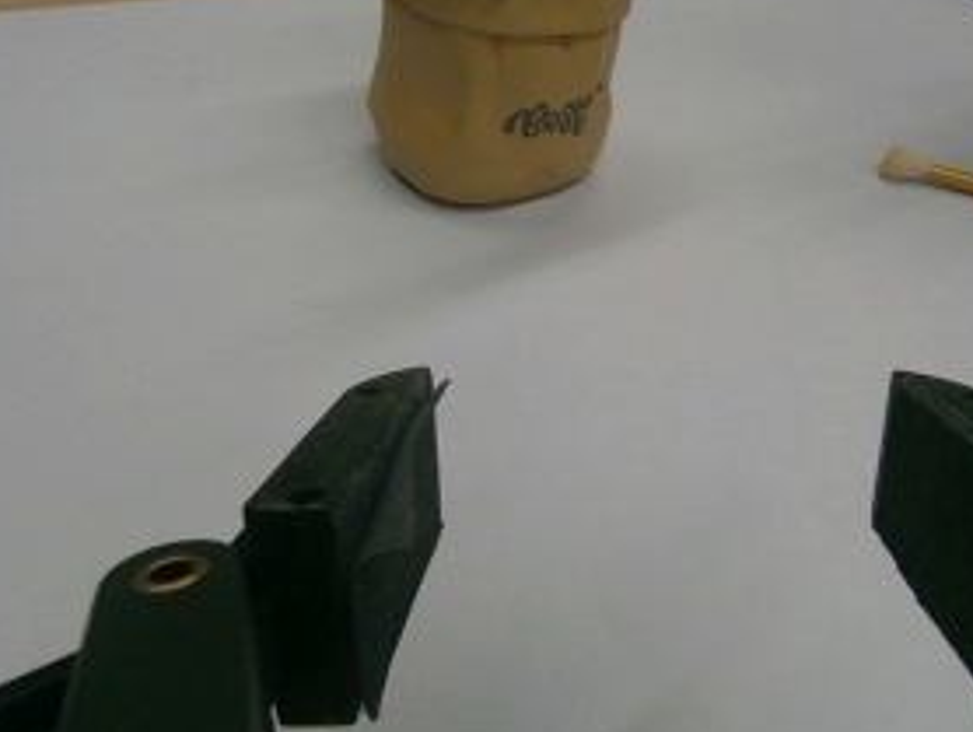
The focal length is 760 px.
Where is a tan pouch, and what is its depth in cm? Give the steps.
Position in the image: (488, 92)
Opposite edges: (372, 85), (607, 85)
Size in pixels = 607 - 372 = 235 px
Actual size ≈ 7.7 cm
Depth = focal length * actual size / size in pixels = 760 * 7.7 / 235 = 24.9 cm
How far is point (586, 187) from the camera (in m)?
0.29
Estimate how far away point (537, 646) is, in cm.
15.7
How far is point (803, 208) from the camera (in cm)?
30.4
